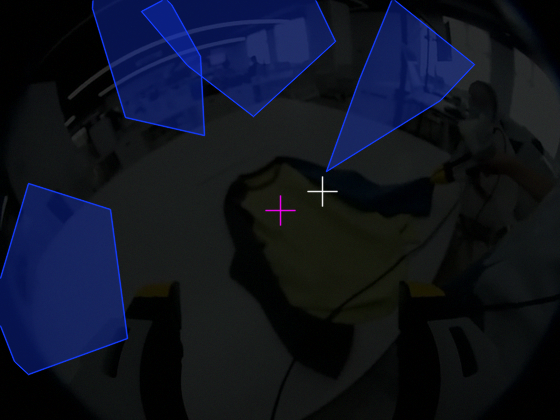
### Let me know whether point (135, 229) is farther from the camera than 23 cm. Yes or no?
yes

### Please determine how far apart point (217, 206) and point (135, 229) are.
28.0 cm

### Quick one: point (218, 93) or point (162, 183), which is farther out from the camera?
point (218, 93)

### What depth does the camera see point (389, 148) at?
53.4 cm

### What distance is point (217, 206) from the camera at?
42.0 cm

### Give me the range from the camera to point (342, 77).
294.8 cm

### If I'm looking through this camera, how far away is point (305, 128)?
68.4 cm

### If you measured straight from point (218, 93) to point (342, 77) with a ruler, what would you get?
249.4 cm

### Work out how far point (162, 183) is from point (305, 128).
57.4 cm

